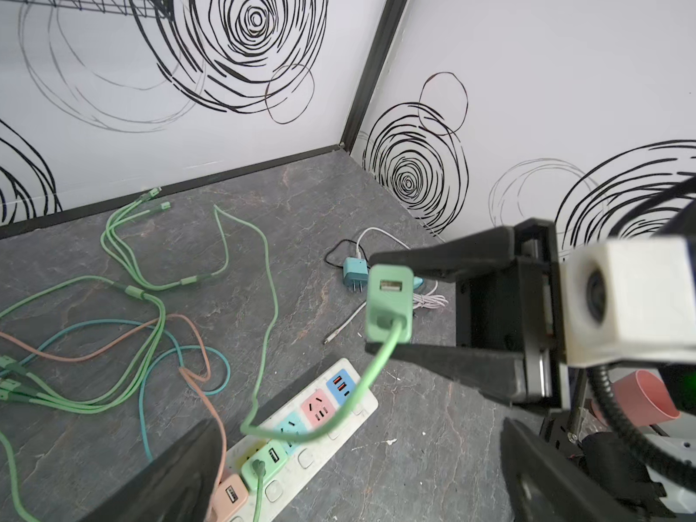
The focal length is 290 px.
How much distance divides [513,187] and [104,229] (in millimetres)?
730

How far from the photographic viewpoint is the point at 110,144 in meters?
0.454

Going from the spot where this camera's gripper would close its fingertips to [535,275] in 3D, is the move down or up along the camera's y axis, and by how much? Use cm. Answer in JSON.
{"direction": "up", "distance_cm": 4.5}

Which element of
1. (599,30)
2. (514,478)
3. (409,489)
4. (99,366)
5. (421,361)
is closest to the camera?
(514,478)

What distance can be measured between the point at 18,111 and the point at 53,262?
0.171m

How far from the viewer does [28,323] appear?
0.349 meters

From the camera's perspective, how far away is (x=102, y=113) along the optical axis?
1.393 feet

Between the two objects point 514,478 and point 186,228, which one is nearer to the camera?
point 514,478

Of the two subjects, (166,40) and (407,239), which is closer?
(166,40)

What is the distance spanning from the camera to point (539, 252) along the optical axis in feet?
0.526

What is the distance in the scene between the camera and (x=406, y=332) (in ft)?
0.510

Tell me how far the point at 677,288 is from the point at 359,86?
2.546 feet

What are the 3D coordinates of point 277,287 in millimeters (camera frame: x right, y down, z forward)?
(-113, 41, 481)

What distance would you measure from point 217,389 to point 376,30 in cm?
72.4

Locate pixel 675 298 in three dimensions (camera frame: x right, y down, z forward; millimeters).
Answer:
(93, 10, 78)

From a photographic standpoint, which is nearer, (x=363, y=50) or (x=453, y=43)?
(x=453, y=43)

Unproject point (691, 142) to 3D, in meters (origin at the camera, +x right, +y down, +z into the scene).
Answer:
(0.513, -0.165, 0.413)

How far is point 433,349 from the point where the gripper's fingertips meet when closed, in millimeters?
71

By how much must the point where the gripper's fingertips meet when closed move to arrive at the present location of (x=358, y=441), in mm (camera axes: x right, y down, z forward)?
(12, 173, 293)

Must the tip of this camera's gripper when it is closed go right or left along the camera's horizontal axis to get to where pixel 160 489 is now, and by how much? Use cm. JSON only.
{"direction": "left", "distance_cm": 4.6}

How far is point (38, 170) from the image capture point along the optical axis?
16.44 inches

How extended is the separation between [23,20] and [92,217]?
21.8 cm

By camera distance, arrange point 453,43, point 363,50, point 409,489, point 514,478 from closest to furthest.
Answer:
point 514,478
point 409,489
point 453,43
point 363,50

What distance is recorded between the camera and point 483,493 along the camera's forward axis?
396mm

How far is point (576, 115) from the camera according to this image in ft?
1.621

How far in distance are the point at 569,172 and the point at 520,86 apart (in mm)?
176

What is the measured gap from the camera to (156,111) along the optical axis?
469 mm
